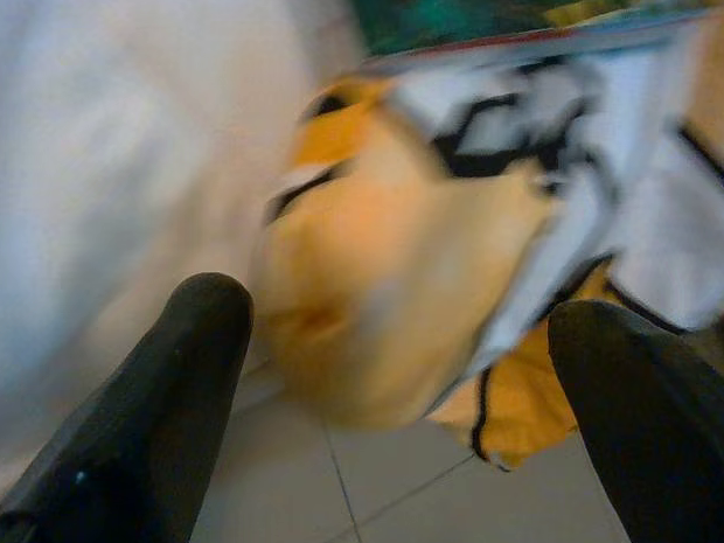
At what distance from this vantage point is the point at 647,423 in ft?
0.232

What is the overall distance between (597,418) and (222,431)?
0.231 ft

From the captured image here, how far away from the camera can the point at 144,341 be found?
3.07 inches

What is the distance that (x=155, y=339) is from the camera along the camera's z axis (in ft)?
0.247

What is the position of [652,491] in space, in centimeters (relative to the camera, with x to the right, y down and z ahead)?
(4.3, 3.3, 7.0)

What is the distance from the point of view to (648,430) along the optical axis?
70mm

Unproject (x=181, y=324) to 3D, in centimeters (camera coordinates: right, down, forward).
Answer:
(-3.0, 0.9, 7.9)

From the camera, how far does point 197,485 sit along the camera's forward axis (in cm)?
7.8

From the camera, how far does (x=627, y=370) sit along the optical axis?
0.076m

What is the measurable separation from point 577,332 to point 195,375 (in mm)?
71

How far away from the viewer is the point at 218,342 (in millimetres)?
85

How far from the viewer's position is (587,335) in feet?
0.293

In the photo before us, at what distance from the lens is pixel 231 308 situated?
0.093m

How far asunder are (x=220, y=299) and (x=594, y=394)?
0.072 metres

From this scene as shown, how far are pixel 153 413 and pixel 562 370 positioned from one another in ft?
0.262

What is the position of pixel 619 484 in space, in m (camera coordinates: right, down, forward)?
(0.043, 0.035, 0.078)

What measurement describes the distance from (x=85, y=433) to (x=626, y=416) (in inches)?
3.12

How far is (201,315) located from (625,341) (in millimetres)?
72
